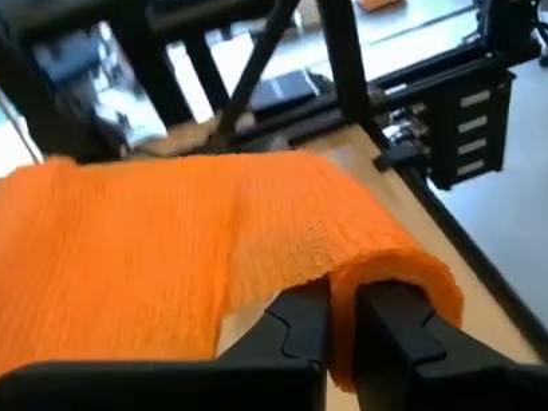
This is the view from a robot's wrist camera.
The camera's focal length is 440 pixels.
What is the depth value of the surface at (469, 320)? Somewhere near 36.2 cm.
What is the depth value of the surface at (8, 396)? Somewhere near 3.6 cm.
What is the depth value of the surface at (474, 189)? Somewhere near 147.4 cm.
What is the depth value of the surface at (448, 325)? Somewhere near 6.8 cm.
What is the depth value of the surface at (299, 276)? Somewhere near 9.4 cm.
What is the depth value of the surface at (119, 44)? Somewhere near 87.5 cm.
